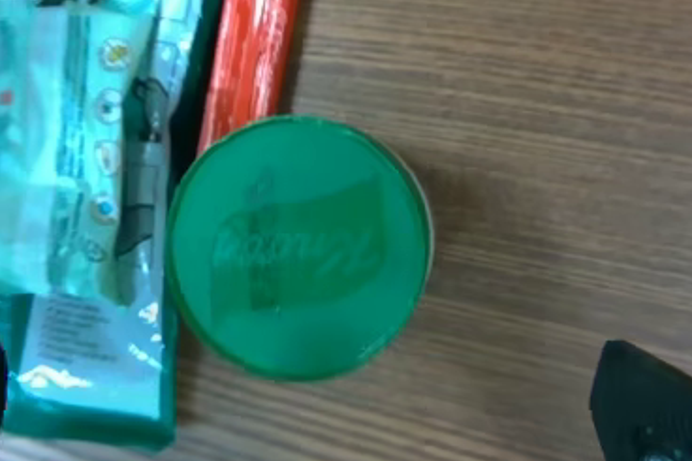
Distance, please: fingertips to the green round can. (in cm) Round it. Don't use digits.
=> Six centimetres.
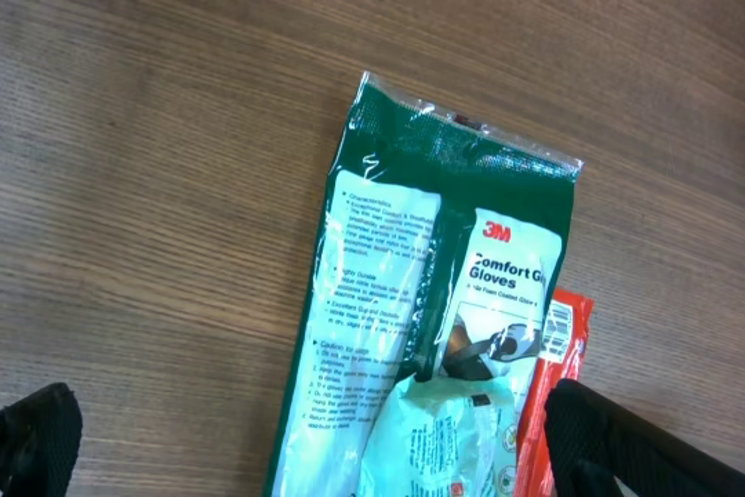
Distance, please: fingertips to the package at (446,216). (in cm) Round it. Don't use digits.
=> Fourteen centimetres.
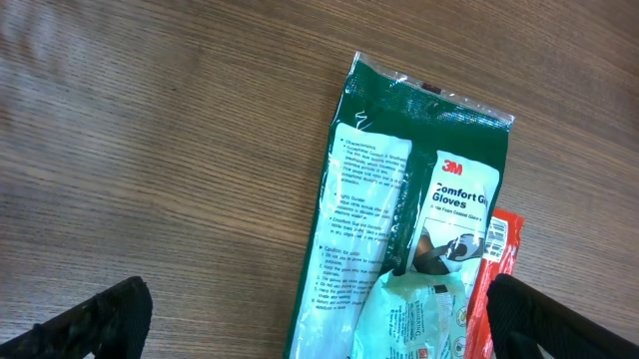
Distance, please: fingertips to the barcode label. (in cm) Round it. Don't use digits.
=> Nineteen centimetres.
